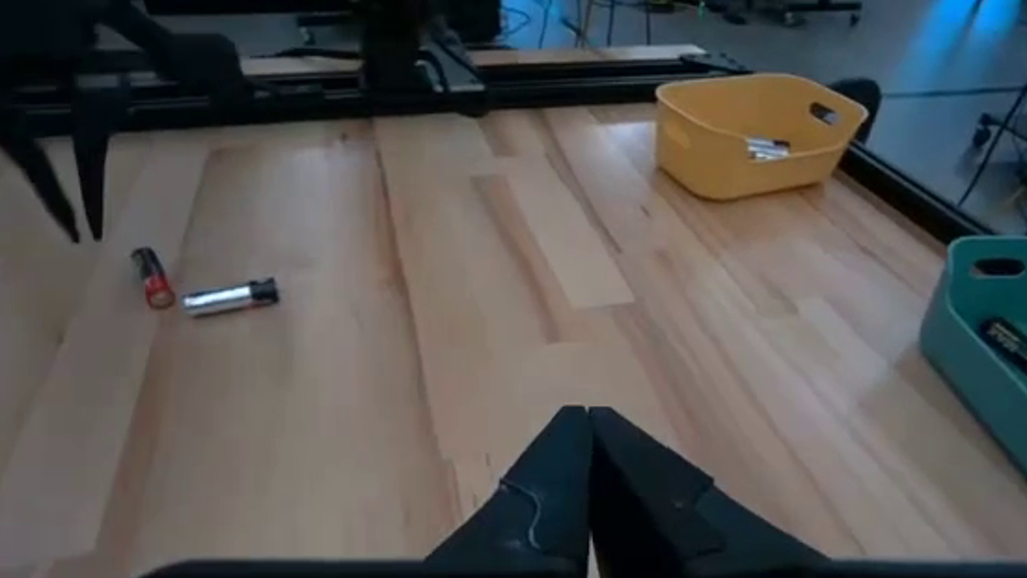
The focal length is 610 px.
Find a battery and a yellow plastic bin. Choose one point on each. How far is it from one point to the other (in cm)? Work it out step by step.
Battery: at (250, 295), depth ~ 34.3 cm
Yellow plastic bin: at (772, 107), depth ~ 53.4 cm
Gap across the image ~ 41.5 cm
Depth gap = 53.4 - 34.3 = 19.1 cm
Straight-line distance = sqrt(gap across the image**2 + depth gap**2) = sqrt(41.5**2 + 19.1**2) = 45.7 cm
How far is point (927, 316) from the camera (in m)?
0.340
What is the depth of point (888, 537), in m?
0.255
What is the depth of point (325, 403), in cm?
29.7
